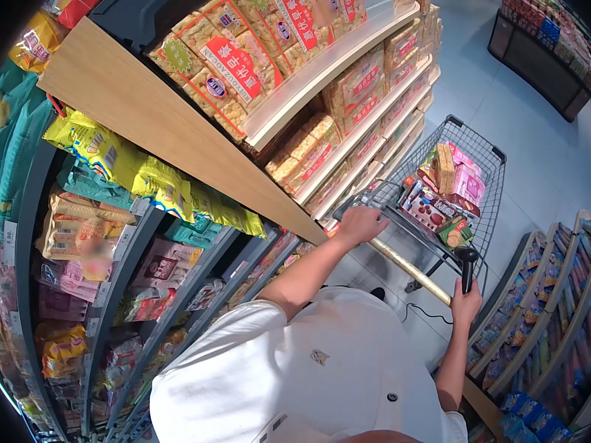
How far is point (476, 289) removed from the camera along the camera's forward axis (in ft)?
1.348

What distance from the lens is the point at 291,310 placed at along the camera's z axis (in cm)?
40.3

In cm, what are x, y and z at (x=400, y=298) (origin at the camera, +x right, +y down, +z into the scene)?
(66.6, 48.6, 127.8)

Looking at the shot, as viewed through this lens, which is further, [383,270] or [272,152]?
[383,270]

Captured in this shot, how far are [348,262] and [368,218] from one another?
3.232 ft

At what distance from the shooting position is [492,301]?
972mm

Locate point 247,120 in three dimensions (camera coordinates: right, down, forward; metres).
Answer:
(-0.082, -0.170, 0.351)

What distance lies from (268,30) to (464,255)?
2.136 ft

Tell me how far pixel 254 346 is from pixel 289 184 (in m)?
0.452

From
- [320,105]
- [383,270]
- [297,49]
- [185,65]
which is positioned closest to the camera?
[185,65]

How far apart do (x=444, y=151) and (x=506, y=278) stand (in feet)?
3.201

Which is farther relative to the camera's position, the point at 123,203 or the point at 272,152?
the point at 272,152

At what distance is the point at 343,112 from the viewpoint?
21.03 inches

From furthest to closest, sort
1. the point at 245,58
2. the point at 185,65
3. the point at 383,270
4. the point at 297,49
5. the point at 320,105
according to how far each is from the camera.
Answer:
the point at 383,270 → the point at 320,105 → the point at 297,49 → the point at 245,58 → the point at 185,65

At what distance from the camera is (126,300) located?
0.513 meters

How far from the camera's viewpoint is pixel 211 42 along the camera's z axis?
0.221 metres

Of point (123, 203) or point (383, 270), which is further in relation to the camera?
point (383, 270)

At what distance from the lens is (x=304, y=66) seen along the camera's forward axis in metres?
0.341

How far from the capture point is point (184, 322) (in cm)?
95.0

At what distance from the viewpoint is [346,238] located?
20.17 inches

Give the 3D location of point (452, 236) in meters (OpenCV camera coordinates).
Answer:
(0.619, 0.054, 0.741)

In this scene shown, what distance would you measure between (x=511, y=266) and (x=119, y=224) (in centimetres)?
189.4

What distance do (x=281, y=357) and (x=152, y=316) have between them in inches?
25.58
